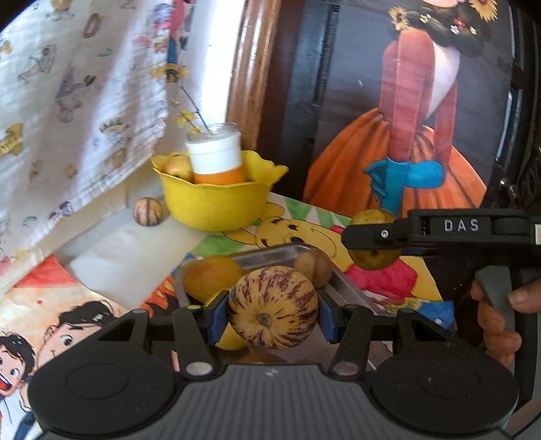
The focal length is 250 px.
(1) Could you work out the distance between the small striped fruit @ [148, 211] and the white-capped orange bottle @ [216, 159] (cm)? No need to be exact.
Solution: 14 cm
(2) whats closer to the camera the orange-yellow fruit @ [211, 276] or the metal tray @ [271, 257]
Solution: The orange-yellow fruit
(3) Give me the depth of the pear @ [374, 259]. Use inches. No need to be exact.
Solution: 7 in
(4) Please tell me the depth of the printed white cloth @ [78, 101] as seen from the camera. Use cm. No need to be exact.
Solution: 20 cm
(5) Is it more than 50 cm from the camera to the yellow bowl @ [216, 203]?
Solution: No
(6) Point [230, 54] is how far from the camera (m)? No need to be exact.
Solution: 0.42 m
